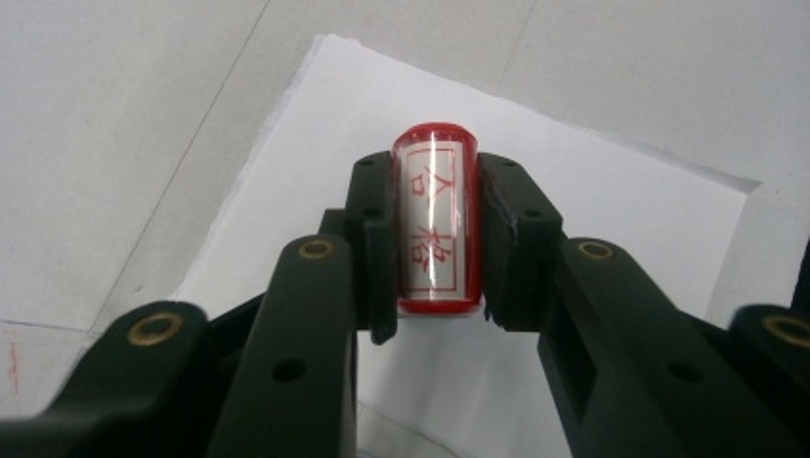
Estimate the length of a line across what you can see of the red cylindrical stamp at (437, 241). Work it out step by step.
Physical size ~ 4.9 cm
Edges: (434, 122), (440, 313)
Size in pixels = sqrt((440 - 434)**2 + (313 - 122)**2) = 191 px
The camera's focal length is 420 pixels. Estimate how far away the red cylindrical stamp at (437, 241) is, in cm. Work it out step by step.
Depth = focal length * physical size / size in pixels = 420 * 4.9 / 191 = 10.8 cm
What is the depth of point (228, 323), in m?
0.074
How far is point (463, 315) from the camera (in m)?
0.104
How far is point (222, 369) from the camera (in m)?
0.069
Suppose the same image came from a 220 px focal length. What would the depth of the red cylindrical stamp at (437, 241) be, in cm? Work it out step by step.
Depth = focal length * physical size / size in pixels = 220 * 4.9 / 191 = 5.6 cm
